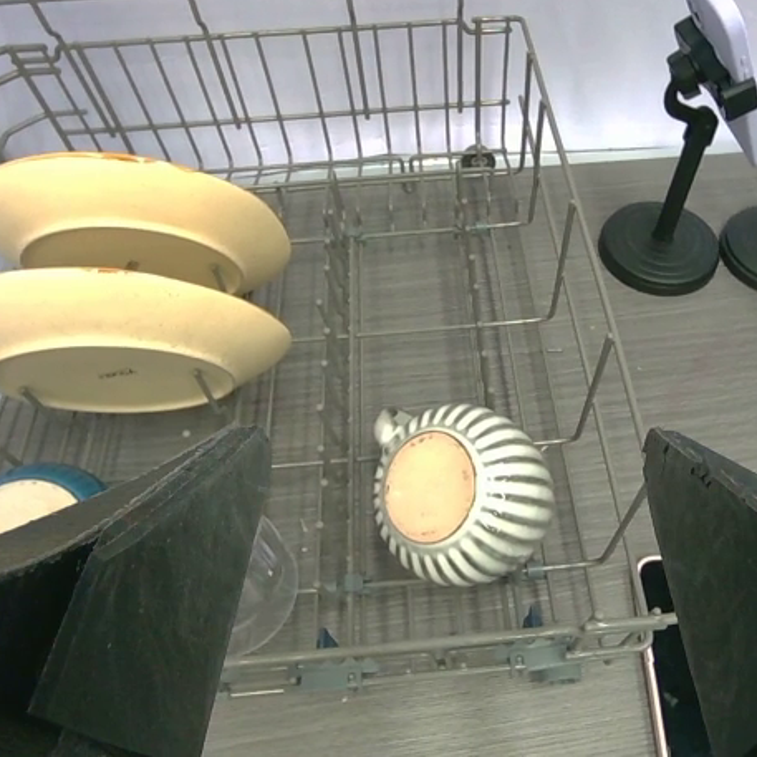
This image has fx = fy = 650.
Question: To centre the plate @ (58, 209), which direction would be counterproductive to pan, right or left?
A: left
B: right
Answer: B

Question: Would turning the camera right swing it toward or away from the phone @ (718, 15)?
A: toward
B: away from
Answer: A

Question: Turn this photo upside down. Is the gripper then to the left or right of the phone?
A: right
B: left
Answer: A

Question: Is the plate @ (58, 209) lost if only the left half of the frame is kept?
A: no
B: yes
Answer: A

